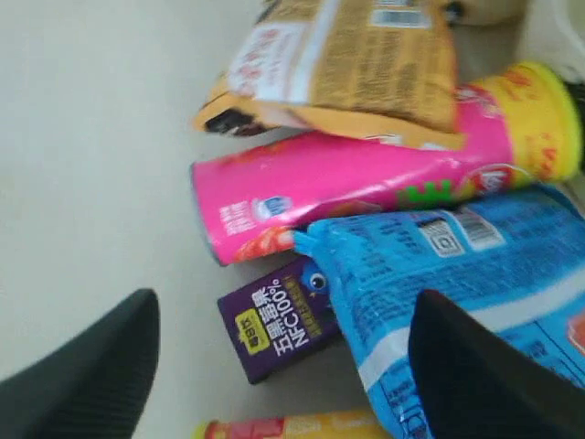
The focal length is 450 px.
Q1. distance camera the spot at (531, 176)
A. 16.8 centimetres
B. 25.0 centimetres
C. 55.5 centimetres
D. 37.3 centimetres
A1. B

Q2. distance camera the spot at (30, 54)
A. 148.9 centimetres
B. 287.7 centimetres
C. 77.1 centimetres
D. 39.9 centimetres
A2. D

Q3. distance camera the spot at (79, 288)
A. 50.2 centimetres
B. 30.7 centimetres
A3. B

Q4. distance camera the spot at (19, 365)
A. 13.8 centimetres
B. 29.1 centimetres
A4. B

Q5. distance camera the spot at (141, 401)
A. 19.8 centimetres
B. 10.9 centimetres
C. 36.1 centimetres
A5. B

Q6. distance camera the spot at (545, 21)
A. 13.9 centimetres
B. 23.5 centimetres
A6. B

